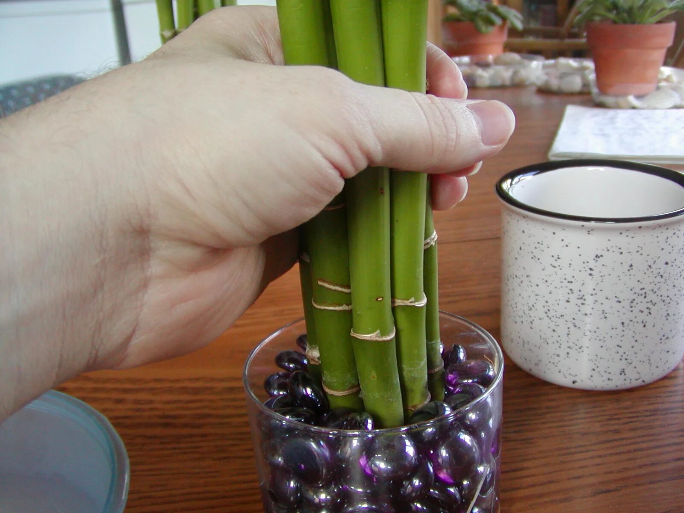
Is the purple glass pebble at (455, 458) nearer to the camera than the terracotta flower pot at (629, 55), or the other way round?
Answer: The purple glass pebble
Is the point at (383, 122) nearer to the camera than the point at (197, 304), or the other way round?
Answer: The point at (383, 122)
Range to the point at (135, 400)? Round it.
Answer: 49 centimetres
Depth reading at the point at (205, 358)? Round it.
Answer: 53 centimetres
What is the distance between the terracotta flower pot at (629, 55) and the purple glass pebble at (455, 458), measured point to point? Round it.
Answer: 76 centimetres
